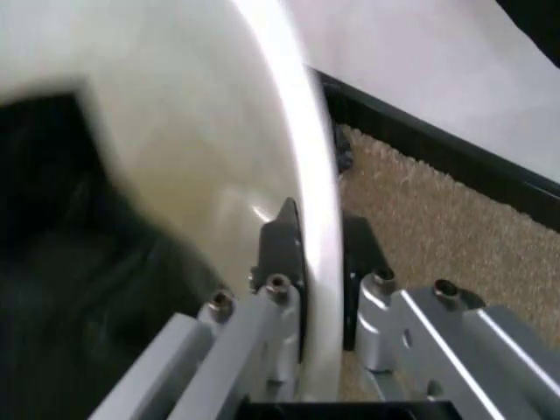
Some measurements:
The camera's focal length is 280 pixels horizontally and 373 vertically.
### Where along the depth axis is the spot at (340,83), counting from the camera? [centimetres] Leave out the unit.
33.8

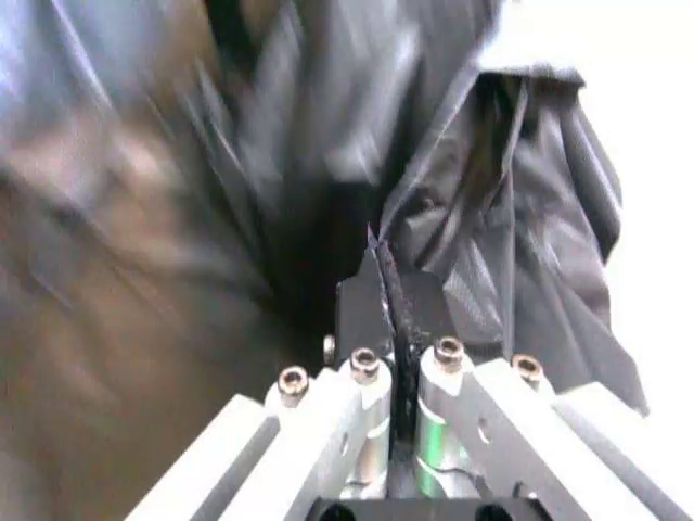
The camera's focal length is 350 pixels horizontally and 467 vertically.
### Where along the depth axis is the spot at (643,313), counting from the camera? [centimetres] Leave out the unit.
27.3

